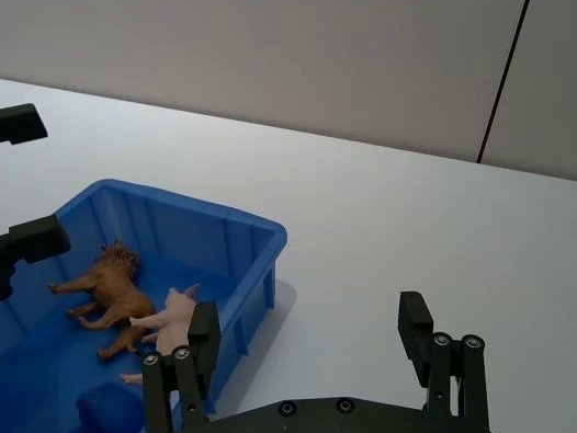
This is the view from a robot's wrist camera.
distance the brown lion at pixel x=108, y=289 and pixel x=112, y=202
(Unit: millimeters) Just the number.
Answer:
81
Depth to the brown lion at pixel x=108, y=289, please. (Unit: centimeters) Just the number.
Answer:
33.6
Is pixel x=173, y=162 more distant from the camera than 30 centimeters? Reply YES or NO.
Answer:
YES
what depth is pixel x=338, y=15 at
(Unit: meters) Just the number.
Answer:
0.489
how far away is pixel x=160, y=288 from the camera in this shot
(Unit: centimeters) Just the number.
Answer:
37.1
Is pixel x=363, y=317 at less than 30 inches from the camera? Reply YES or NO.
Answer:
YES
